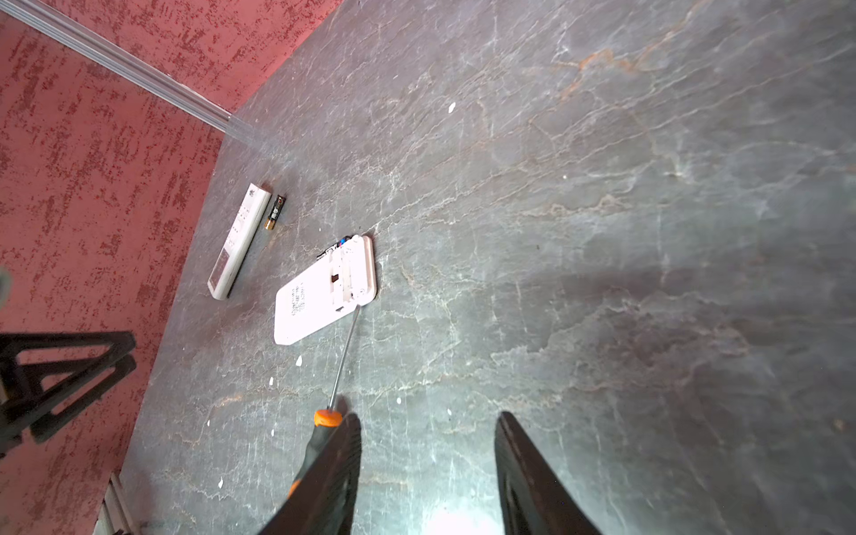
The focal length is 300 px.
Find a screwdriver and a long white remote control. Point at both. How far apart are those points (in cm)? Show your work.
Screwdriver: at (328, 417), depth: about 21.7 cm
Long white remote control: at (257, 197), depth: about 41.1 cm
Difference in the image plane: about 24.4 cm
Depth difference = 41.1 - 21.7 = 19.4 cm
Straight-line distance = sqrt(difference in the image plane^2 + depth difference^2) = sqrt(24.4^2 + 19.4^2) = 31.2 cm
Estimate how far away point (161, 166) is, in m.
0.66
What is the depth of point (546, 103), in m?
0.18
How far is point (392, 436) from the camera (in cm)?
18.8
